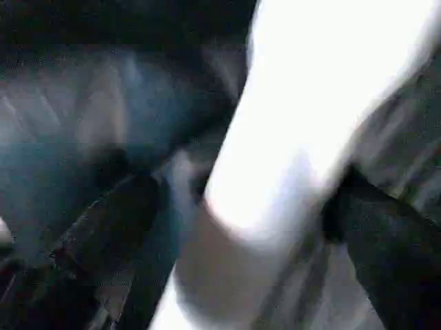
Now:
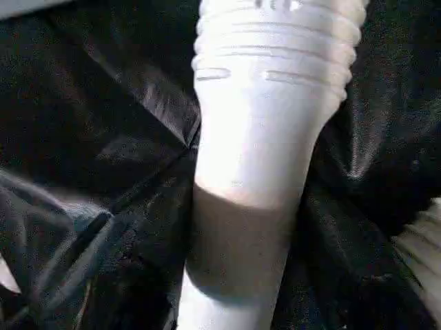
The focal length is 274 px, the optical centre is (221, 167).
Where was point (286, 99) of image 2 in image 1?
moved
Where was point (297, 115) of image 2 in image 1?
moved
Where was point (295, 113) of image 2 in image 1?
moved
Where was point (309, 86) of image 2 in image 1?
moved
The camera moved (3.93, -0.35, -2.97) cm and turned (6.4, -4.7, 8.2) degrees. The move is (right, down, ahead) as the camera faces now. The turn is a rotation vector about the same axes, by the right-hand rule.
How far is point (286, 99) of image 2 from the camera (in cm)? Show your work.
In image 1: it moved, so can't triangulate
Depth by eye ~ 7.7 cm
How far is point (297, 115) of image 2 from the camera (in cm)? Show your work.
In image 1: it moved, so can't triangulate
Depth by eye ~ 7.9 cm
